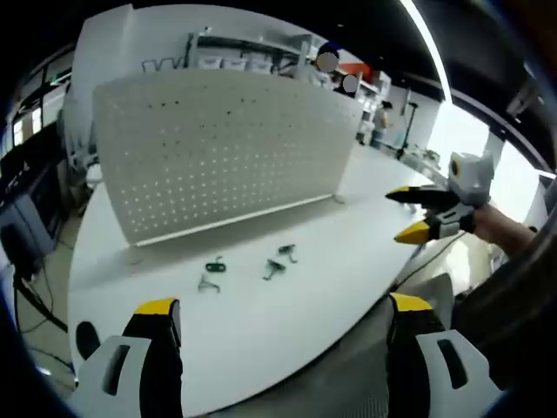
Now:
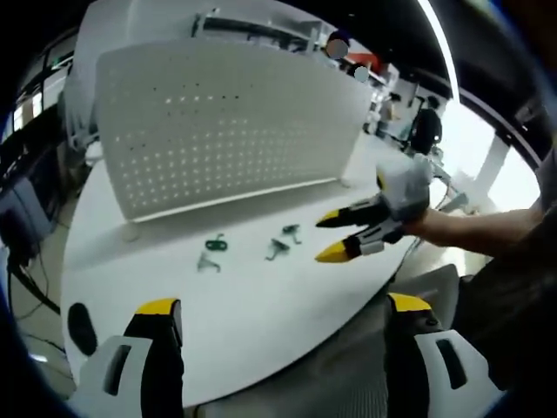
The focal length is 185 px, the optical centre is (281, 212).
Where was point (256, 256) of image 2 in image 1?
[254, 276]
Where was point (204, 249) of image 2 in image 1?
[204, 271]
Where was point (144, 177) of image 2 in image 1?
[144, 203]
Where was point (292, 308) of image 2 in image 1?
[290, 325]
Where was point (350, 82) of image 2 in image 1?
[342, 100]
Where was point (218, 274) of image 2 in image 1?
[218, 295]
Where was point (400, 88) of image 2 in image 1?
[392, 95]
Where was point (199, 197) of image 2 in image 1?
[198, 221]
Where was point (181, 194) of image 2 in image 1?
[180, 219]
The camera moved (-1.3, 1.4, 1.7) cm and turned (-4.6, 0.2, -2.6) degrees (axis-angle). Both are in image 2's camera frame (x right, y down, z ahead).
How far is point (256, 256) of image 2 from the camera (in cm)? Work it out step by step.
Match in image 1: (254, 276)
Lens distortion: small
Corrected for the turn = (254, 276) rotated by (4.6, -0.2, 2.6) degrees = (252, 259)
Shift in x = 252 − 256 = -4 px, too small to triangulate
Estimated depth ≈ 35.6 cm
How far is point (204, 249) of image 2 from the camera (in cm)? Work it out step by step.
Match in image 1: (204, 271)
Lens distortion: too large to triangulate
Estimated depth ≈ 34.0 cm
